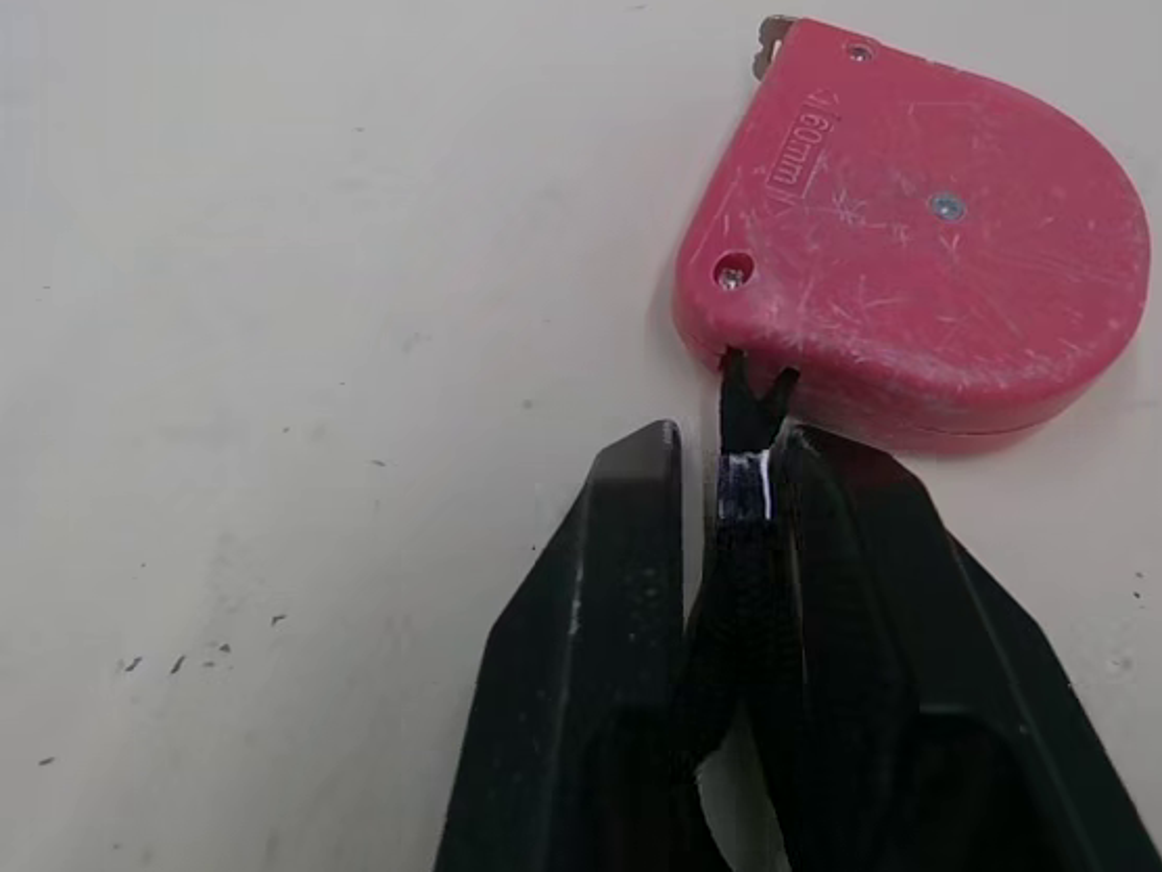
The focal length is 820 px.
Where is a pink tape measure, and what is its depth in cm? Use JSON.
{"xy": [941, 260], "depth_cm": 10.1}
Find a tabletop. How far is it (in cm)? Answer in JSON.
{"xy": [314, 195], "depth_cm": 12.2}
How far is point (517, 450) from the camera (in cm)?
10.3
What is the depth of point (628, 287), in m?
0.116
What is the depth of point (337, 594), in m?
0.093
